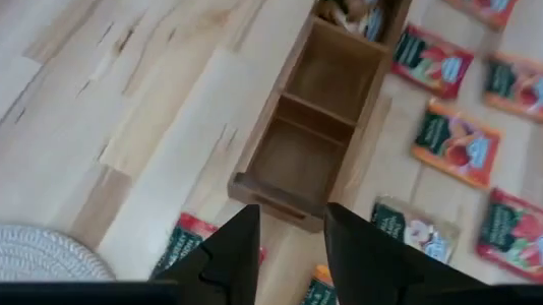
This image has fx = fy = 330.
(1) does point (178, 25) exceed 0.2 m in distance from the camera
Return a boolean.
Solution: True
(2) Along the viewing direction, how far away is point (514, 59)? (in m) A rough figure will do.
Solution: 0.35 m.
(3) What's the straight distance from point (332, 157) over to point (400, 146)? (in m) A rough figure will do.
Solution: 0.07 m.
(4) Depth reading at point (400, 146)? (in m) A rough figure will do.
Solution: 0.31 m.
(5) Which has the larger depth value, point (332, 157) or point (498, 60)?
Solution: Point (498, 60).
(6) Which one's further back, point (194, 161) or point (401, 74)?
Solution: Point (401, 74).
